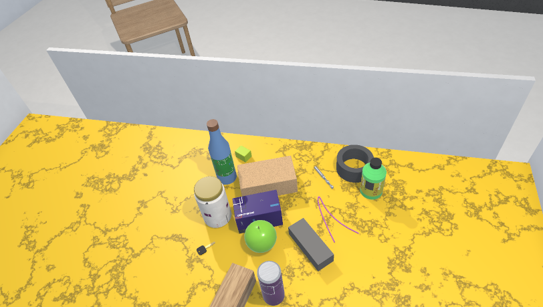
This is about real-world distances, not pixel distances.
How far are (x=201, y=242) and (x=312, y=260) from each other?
0.31m

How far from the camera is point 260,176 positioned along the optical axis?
113.6cm

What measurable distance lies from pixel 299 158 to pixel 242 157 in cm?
18.0

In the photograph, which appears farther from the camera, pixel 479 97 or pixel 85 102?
pixel 85 102

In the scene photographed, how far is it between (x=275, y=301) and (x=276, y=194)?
278mm

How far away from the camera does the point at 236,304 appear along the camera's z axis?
90.6 centimetres

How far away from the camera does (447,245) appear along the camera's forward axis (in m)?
1.02

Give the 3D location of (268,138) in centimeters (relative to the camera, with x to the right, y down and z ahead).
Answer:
(-1.0, -4.9, 132.1)

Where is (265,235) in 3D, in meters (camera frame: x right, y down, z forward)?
(-0.016, 0.204, 1.002)

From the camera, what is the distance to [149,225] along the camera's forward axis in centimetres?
113.8

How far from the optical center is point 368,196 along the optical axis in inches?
44.29

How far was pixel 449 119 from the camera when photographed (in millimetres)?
1417

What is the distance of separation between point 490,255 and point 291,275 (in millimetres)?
496

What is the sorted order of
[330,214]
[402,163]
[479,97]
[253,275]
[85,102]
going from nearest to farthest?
[253,275] < [330,214] < [402,163] < [479,97] < [85,102]

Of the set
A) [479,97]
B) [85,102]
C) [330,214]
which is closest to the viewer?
[330,214]

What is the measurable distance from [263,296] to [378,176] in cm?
42.7

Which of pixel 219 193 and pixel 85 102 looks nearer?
pixel 219 193

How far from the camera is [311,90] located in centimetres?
145.4

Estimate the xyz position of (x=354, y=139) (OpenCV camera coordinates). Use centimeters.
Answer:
(33.3, -5.6, 159.5)

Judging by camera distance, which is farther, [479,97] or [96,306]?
[479,97]

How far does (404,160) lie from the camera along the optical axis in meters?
1.21

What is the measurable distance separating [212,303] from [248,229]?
0.20m

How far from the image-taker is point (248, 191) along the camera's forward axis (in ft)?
3.71
